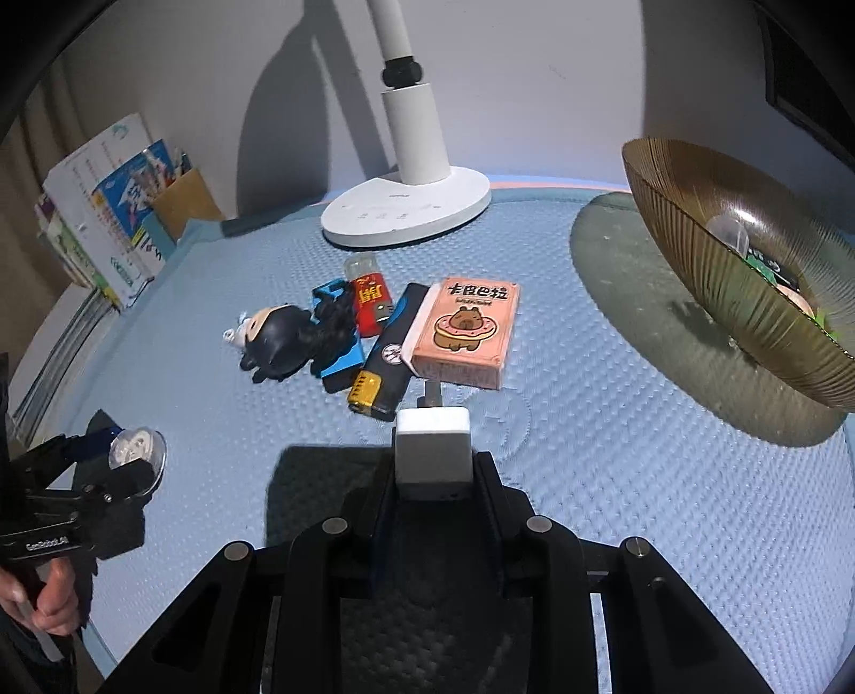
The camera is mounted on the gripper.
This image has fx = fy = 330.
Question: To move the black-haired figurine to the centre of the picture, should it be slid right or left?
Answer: right

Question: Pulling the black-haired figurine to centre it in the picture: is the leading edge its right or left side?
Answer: right

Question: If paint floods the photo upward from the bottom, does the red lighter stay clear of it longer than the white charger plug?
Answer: yes

